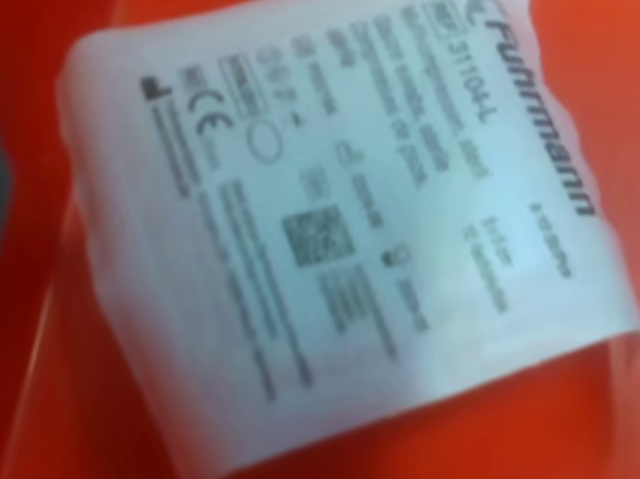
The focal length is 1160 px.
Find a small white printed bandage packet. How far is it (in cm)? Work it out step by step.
Position in the image: (338, 198)
Endpoints: (94, 281), (571, 125)
Span in pixels = sqrt((571 - 94)^2 + (281 - 125)^2) = 502 px
Actual span ≈ 7.3 cm
Distance from the camera = focal length * actual span / span in pixels = 1160 * 7.3 / 502 = 16.9 cm
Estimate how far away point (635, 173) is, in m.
0.20
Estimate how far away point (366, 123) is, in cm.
16.7
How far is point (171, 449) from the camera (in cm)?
15.2
